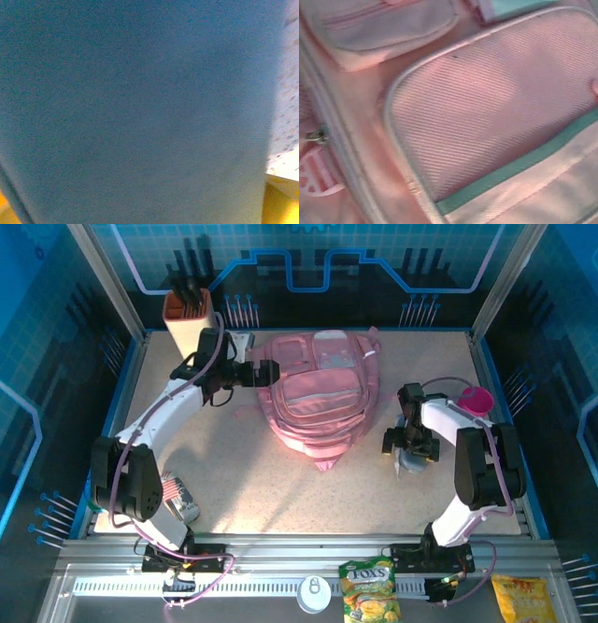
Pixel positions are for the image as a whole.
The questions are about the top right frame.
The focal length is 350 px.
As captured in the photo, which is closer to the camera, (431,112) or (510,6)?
(431,112)

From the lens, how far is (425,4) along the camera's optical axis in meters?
0.256

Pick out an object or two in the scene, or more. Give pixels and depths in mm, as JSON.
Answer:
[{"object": "bag", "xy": [500, 110], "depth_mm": 246}]

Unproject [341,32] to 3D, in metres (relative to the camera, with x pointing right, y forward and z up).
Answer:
(-0.070, 0.221, 0.052)

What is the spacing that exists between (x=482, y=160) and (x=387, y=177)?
0.202ft

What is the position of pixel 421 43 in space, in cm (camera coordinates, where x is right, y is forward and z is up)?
(-1.9, 24.2, 4.9)

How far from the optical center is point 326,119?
21.5 centimetres

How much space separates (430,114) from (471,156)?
0.038m

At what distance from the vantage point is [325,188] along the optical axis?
0.224 m

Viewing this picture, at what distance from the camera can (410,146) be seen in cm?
21.5

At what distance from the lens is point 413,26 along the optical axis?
24.4 cm

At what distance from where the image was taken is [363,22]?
231 mm

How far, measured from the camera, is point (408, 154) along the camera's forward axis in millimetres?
213

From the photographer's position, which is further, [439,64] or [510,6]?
[510,6]

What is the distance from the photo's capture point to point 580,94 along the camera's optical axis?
10.98 inches

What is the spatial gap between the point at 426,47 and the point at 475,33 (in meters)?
0.039

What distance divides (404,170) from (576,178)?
0.124 meters
